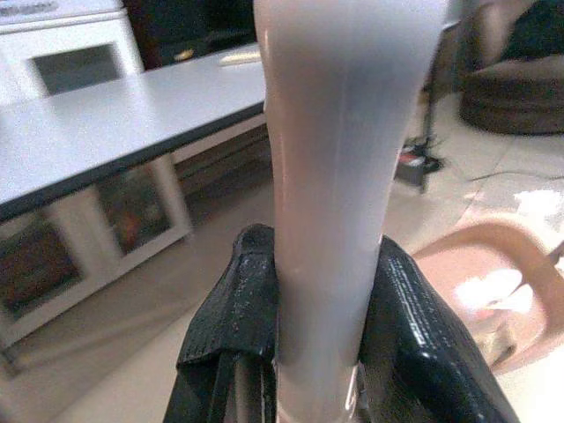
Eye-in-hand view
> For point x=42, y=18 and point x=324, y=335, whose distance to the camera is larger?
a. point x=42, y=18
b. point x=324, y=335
a
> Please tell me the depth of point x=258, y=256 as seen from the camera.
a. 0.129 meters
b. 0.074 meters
b
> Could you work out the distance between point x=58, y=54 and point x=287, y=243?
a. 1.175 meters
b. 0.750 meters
a
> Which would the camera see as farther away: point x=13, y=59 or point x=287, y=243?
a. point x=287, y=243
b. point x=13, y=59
b
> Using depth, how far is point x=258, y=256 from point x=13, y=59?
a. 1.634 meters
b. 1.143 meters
b
